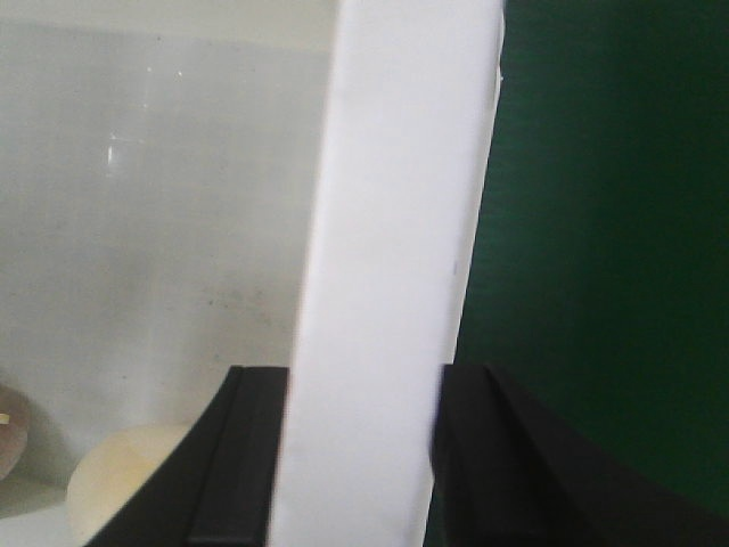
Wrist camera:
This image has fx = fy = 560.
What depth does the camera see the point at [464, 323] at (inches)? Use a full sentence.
The point at [464, 323] appears at a camera distance of 13.0 inches.
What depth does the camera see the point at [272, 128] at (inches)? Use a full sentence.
The point at [272, 128] appears at a camera distance of 12.3 inches.
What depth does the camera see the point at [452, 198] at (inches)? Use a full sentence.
The point at [452, 198] appears at a camera distance of 3.4 inches.
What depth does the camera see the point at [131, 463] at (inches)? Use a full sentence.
The point at [131, 463] appears at a camera distance of 10.8 inches.
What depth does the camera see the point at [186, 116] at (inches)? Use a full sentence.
The point at [186, 116] appears at a camera distance of 12.5 inches.
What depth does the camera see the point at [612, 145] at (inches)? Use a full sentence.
The point at [612, 145] appears at a camera distance of 13.1 inches.
